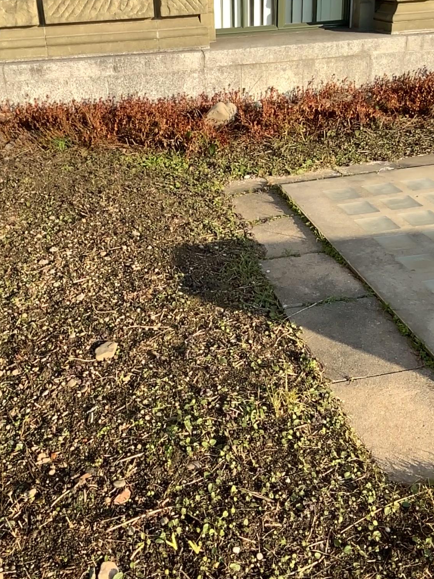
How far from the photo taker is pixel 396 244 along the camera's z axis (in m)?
3.08

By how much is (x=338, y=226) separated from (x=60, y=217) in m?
1.58

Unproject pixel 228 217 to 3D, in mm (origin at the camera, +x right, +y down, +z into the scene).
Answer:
(67, -416, 3579)

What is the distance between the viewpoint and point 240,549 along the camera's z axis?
1.57 meters

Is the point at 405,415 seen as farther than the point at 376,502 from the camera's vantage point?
Yes

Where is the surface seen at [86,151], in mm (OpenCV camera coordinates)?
(-1013, -1072, 4714)

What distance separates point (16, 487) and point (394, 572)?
1.01m

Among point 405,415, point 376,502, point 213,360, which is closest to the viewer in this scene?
point 376,502

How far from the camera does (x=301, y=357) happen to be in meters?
2.32

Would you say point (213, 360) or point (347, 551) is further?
point (213, 360)

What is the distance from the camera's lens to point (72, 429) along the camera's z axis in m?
1.94

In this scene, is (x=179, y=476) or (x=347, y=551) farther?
(x=179, y=476)

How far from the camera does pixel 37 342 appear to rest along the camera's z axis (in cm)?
240

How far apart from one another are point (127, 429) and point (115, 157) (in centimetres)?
309

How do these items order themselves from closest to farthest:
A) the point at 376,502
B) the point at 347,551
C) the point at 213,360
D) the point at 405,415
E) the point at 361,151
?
the point at 347,551, the point at 376,502, the point at 405,415, the point at 213,360, the point at 361,151

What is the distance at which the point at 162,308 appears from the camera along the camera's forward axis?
2.63 meters

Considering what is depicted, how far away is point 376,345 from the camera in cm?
236

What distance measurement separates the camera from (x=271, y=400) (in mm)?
2072

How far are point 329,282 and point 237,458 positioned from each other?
3.97 feet

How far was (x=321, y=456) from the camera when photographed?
1.86 m

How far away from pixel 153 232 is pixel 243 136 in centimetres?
178

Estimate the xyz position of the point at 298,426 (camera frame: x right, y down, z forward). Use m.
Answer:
(0.25, 0.43, 1.97)

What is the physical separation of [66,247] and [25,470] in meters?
1.60
